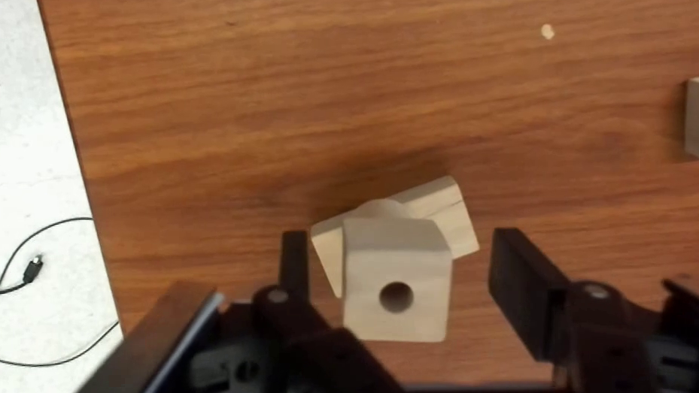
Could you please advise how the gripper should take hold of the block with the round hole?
Close the jaws evenly on two opposite flat sides of the block, then lift it gently straight up so the piece beneath isn't knocked.
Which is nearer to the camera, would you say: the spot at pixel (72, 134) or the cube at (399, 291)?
cube at (399, 291)
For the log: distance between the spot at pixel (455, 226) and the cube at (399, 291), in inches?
2.2
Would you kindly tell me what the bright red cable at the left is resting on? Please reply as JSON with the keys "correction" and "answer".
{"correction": "The cable is black, not bright red.", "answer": "It is resting on a pale, whitish surface."}
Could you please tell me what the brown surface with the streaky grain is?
It is a wooden or wood-look surface, such as a tabletop.
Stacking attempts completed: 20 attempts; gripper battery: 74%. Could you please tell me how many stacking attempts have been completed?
20 attempts
